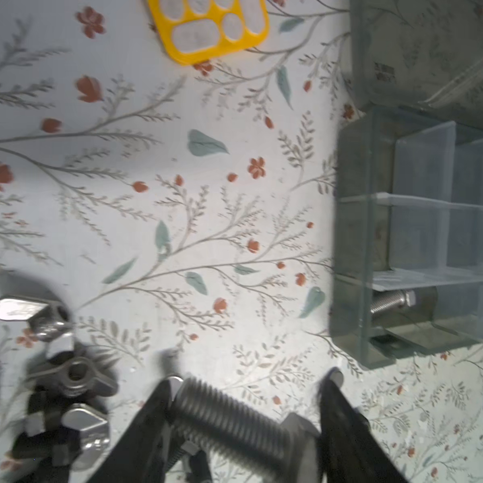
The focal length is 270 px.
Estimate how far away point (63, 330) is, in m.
0.170
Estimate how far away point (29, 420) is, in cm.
16.0
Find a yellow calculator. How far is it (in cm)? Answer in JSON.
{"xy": [203, 29], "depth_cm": 19.1}
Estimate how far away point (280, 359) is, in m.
0.246
